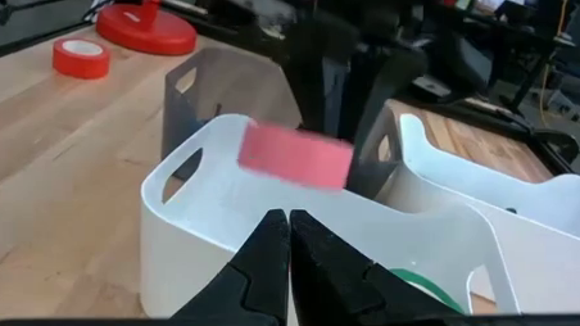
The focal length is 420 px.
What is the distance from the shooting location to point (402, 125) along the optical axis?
39.0 centimetres

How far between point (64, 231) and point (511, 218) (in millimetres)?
306

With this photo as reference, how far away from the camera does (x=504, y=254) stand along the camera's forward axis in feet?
1.045

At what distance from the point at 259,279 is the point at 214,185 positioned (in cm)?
24.9

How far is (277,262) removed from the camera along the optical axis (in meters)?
0.075

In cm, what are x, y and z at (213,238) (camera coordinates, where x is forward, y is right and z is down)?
(30.3, -5.7, 5.5)

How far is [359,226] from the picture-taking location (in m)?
0.316

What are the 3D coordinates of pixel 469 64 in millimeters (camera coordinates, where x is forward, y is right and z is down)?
(294, 122, -67)

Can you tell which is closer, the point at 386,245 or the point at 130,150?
the point at 386,245

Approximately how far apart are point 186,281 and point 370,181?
0.579ft

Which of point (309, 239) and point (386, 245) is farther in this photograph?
point (386, 245)

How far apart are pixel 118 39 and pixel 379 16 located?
453 mm

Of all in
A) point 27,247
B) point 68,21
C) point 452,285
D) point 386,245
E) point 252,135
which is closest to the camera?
point 252,135

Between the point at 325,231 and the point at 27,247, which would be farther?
the point at 27,247

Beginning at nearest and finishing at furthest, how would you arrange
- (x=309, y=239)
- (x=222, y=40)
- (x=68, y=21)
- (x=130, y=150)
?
(x=309, y=239)
(x=130, y=150)
(x=68, y=21)
(x=222, y=40)

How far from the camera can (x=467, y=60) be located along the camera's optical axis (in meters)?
0.294

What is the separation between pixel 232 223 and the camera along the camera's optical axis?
1.053 ft

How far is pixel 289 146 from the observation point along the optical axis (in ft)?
0.579

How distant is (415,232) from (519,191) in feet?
0.620

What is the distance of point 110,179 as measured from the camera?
1.053 feet

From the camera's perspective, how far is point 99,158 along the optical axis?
338mm

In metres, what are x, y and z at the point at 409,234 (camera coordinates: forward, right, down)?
(0.308, 0.086, 0.052)

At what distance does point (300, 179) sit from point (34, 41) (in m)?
0.475
